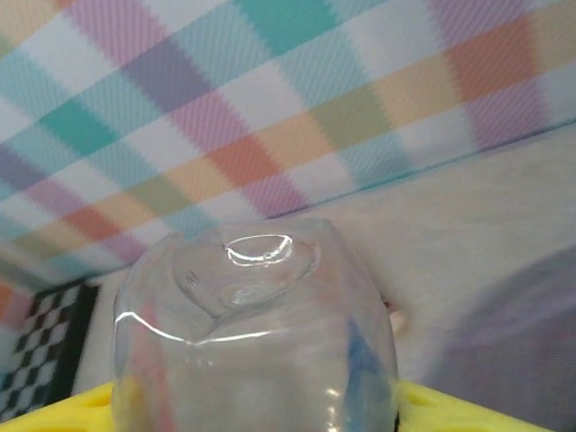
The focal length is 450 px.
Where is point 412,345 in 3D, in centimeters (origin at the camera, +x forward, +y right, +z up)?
(53.3, 14.5, -15.3)

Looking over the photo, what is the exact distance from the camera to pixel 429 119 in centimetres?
61.3

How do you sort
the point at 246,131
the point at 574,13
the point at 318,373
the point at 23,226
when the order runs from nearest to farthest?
the point at 318,373
the point at 574,13
the point at 246,131
the point at 23,226

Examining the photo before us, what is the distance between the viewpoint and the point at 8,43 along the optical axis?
52.3 cm

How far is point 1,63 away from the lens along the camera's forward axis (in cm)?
54.5

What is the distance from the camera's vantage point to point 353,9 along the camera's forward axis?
49.4 centimetres

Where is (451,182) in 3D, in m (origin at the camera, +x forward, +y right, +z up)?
(0.633, 0.222, 0.045)

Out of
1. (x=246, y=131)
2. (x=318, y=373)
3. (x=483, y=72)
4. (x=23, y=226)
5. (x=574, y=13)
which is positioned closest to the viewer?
(x=318, y=373)

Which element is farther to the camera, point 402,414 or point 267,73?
point 267,73

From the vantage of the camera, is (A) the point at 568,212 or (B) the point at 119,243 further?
(B) the point at 119,243

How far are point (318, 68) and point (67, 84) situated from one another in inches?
12.85

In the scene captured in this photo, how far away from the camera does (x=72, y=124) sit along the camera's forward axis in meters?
0.63

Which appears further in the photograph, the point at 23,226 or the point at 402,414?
the point at 23,226

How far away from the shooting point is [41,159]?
68.5cm

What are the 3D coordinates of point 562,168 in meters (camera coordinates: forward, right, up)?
(0.567, 0.331, 0.057)

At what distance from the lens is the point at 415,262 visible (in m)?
0.59

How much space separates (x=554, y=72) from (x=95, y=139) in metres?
0.61

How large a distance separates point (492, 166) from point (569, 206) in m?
0.11

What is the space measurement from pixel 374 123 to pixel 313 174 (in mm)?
129

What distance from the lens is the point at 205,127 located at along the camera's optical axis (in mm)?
628

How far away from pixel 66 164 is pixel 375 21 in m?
0.51

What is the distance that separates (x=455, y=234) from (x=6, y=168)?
0.69 meters

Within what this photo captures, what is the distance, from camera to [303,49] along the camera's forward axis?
0.53 metres
